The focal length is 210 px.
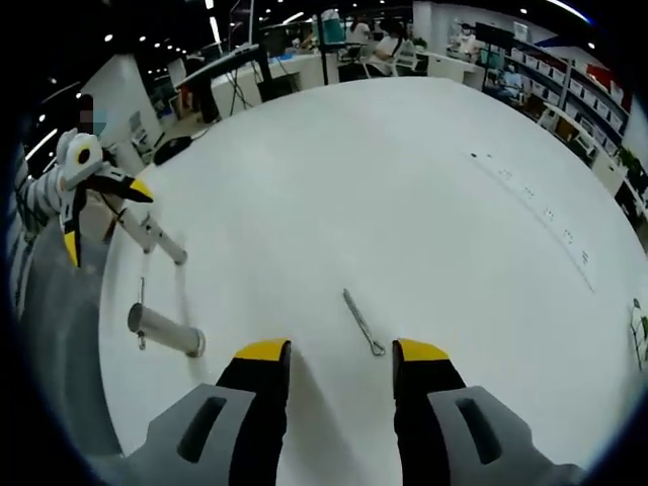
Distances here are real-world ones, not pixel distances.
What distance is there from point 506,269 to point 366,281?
0.423 feet

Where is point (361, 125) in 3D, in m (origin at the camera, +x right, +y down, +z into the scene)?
(0.044, -0.195, 0.302)

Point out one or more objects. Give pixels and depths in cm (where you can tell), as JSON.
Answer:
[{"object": "loose cotter pin", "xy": [362, 322], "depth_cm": 13.6}, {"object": "white power strip", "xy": [537, 197]}]

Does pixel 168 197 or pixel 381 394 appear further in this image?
pixel 168 197

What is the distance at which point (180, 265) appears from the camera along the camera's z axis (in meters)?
0.18

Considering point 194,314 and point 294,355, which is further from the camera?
point 194,314

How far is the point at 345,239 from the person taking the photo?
0.581ft

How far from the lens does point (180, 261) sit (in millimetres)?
174

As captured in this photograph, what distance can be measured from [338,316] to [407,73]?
3.72 m

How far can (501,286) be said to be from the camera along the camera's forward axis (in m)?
0.14

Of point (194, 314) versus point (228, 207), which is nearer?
point (194, 314)

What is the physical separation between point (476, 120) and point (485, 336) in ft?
1.43

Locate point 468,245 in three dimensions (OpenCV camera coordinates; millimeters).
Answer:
(116, -1, 162)

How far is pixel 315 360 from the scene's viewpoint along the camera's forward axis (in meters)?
0.12

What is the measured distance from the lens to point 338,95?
16.33 inches

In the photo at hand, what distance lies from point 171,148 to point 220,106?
1.59 meters

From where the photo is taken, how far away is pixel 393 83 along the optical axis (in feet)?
1.59

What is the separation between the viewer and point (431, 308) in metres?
0.14
